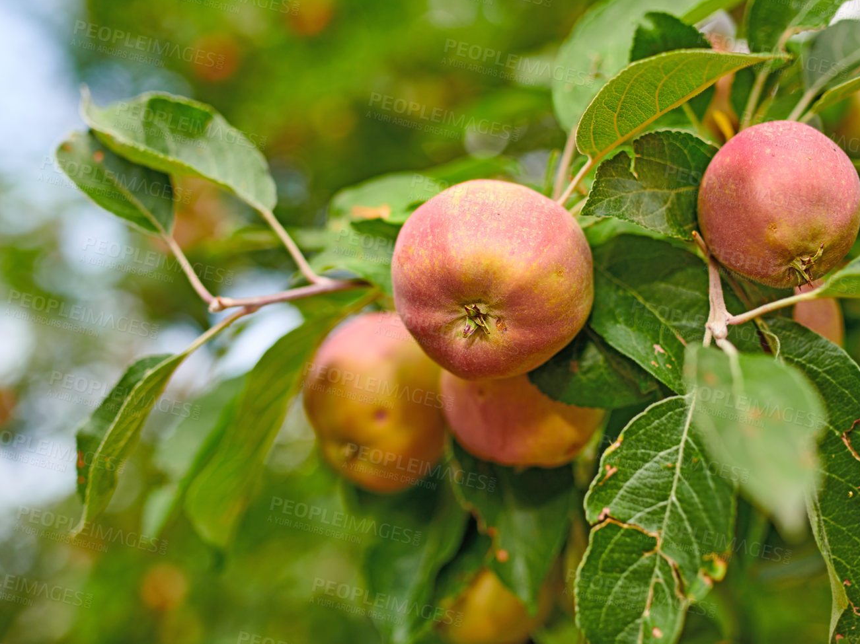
Which one is closer up, the small unripe apple seen at column 491, row 278 or the apple stem seen at column 286, row 294? Answer in a sentence.
=> Of the small unripe apple seen at column 491, row 278 and the apple stem seen at column 286, row 294, the camera is closer to the small unripe apple.
Tell me the distance from the viewpoint to the green leaf seen at column 258, row 423. Use cm. Answer in a sentence.
=> The green leaf seen at column 258, row 423 is at a depth of 31.4 centimetres.
Identify whichever of the spot at pixel column 769, row 41 and the spot at pixel column 640, row 536 lies farther from the camera. Answer in a sentence.
=> From the camera's viewpoint, the farther of the spot at pixel column 769, row 41 and the spot at pixel column 640, row 536 is the spot at pixel column 769, row 41.
the depth at the spot at pixel column 855, row 475 (cm)? Answer in a sentence.
=> In this image, the depth of the spot at pixel column 855, row 475 is roughly 21.8 centimetres.
